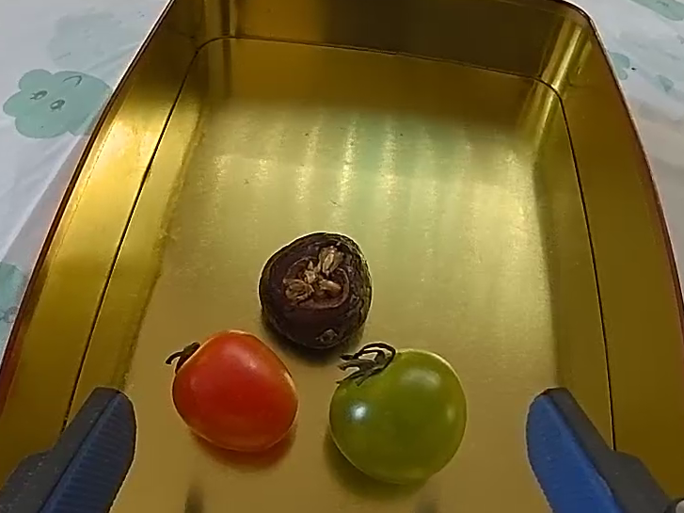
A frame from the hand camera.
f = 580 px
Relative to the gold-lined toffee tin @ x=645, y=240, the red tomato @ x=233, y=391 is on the left in the image.
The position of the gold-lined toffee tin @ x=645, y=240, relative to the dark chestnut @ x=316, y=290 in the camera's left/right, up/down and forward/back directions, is 10.6 cm to the right, 1.5 cm up and 0.6 cm back.
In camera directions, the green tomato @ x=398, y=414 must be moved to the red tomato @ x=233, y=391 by 4.3 cm to the left, 0.5 cm up and 0.4 cm forward.
